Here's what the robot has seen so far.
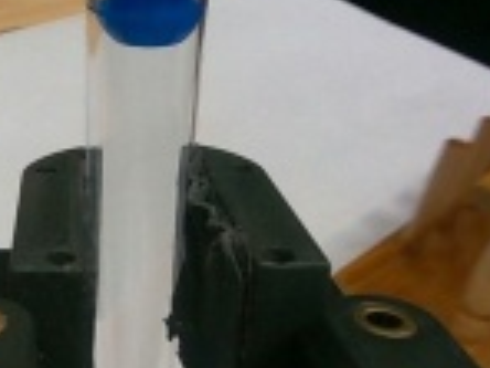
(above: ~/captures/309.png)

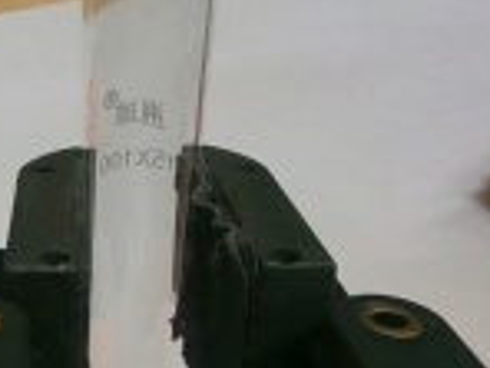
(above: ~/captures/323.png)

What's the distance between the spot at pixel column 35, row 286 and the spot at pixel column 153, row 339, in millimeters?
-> 24 mm.
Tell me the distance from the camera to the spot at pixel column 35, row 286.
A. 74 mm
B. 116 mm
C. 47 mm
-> A
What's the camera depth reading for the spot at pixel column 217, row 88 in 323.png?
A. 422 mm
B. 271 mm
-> A
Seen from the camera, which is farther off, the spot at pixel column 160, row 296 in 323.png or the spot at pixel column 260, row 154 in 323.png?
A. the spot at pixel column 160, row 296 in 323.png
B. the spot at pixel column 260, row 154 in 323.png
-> B
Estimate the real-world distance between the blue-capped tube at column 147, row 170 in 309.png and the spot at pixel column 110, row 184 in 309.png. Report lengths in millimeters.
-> 4 mm.
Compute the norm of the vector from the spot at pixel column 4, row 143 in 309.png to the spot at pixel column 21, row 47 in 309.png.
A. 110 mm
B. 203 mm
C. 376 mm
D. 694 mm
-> A
